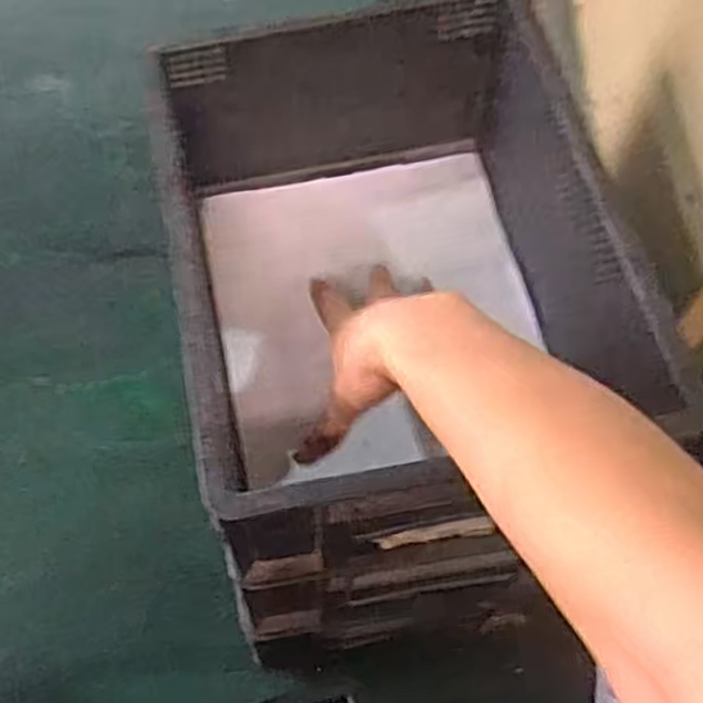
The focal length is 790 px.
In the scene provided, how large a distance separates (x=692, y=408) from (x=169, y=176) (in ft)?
0.993

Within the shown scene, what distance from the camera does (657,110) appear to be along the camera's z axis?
0.605 meters

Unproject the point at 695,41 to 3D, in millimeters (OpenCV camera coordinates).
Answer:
(209, -182, 570)

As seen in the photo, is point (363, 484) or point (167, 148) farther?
point (167, 148)

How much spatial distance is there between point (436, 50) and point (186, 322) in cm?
29.4

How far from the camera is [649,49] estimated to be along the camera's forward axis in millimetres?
634

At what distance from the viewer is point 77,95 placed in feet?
3.290

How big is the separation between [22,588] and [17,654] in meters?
0.058

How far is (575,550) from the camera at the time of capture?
0.855ft

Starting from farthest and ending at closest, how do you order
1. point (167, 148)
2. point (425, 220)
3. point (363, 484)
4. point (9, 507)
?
point (9, 507), point (425, 220), point (167, 148), point (363, 484)

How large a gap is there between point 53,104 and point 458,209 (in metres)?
0.603

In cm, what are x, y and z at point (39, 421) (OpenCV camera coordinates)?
(-30.2, 6.7, 74.1)

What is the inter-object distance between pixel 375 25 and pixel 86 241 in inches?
16.64

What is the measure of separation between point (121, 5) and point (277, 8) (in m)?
0.204

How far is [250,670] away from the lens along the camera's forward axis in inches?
24.03

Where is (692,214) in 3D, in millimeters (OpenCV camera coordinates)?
(205, -76, 538)

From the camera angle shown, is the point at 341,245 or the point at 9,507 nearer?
the point at 341,245

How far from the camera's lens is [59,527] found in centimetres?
67.9

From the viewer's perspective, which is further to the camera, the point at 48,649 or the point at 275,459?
the point at 48,649

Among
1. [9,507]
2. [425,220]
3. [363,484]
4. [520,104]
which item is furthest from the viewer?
[9,507]

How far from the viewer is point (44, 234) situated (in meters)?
0.875

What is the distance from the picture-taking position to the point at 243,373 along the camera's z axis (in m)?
0.534

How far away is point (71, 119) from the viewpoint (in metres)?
0.976
